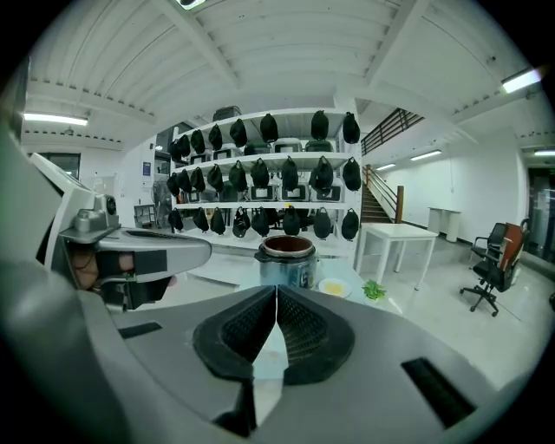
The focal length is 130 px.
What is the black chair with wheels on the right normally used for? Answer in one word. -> Sitting
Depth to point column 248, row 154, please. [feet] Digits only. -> 4.2
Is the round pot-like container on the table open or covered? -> It is open at the top.
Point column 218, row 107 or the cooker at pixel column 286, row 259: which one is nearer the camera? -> cooker at pixel column 286, row 259
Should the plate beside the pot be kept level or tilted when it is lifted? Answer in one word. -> Level
